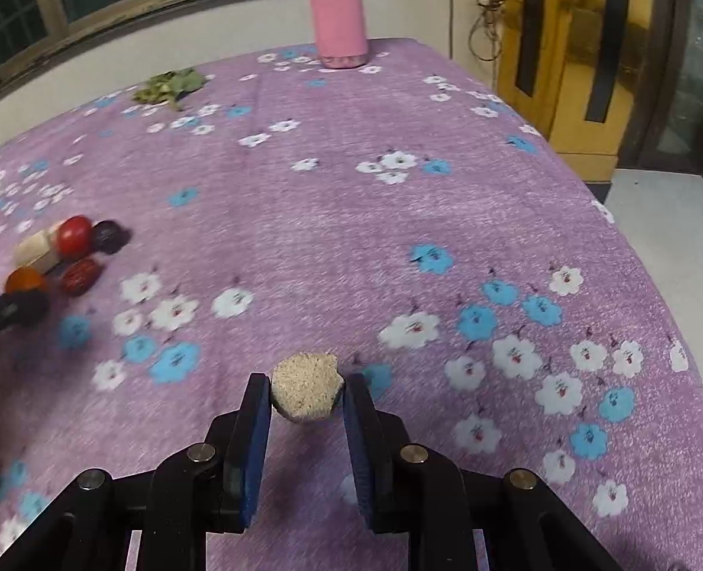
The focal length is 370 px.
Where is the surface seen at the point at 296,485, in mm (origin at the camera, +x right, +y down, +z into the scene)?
(-19, 78, 125)

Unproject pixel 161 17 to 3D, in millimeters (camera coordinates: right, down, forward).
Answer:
(-560, -859, 798)

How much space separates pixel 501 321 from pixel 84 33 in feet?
4.689

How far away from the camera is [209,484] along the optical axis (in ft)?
0.213

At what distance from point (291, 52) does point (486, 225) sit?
0.442 meters

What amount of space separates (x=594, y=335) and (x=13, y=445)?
321 millimetres

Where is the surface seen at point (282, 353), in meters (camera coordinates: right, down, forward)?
(-0.031, 0.031, 0.163)

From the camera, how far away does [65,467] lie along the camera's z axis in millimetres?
120

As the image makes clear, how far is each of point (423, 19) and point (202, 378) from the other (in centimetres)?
128.8

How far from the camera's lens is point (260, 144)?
286 mm

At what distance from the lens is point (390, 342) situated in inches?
6.49

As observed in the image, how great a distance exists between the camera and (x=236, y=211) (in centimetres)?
22.9

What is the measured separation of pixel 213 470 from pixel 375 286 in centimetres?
13.2

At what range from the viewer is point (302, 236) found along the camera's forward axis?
210mm

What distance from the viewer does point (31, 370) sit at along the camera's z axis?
151 mm

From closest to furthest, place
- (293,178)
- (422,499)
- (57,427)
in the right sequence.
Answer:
(422,499) < (57,427) < (293,178)

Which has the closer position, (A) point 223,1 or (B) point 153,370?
(B) point 153,370

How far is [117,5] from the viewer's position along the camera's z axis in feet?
2.544

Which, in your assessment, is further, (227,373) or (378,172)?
(378,172)

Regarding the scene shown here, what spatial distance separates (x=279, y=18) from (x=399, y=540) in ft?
4.093

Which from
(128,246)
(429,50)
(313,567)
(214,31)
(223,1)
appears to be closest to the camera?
(313,567)

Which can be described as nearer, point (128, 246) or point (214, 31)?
point (128, 246)

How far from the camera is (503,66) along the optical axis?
1088 millimetres
